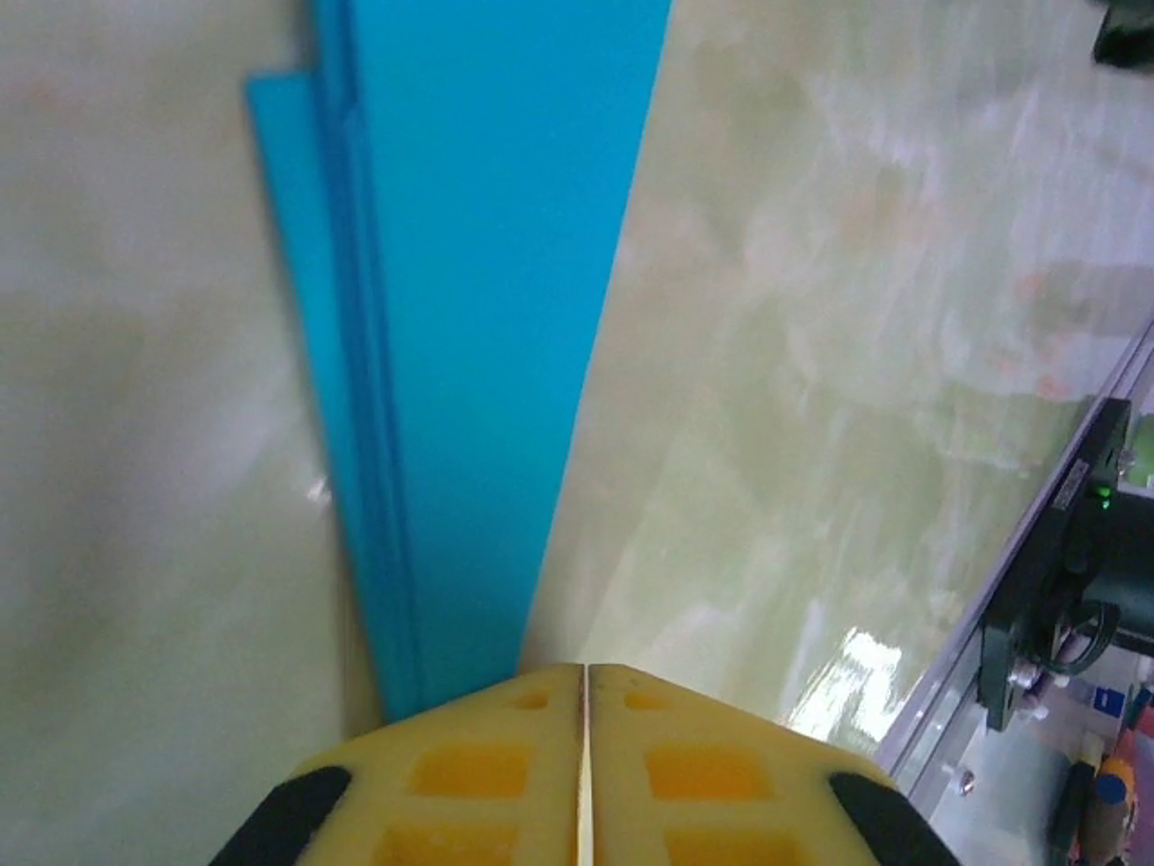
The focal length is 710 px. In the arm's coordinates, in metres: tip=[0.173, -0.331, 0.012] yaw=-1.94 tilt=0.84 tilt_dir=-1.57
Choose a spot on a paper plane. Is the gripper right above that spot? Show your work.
Paper plane: at (487, 325)
Where the gripper would land: (575, 648)
Offset right in the picture: about -0.016 m
Offset up in the picture: about 0.044 m
Picture right, in the arm's axes = (cos(yaw), sin(yaw)) = (cos(-1.94), sin(-1.94)) = (-0.361, -0.933)
Picture up, in the arm's axes = (-sin(yaw), cos(yaw)) = (0.933, -0.361)
Move = offset right * picture right + offset up * picture up = -0.016 * (-0.361, -0.933) + 0.044 * (0.933, -0.361) = (0.047, -0.001) m
Target = tip + move = (0.173, -0.331) + (0.047, -0.001) = (0.220, -0.332) m
Length of the move = sqrt(0.047^2 + (-0.001)^2) = 0.047 m
Lined up (within 0.02 m)? 0.047 >= 0.02, so no
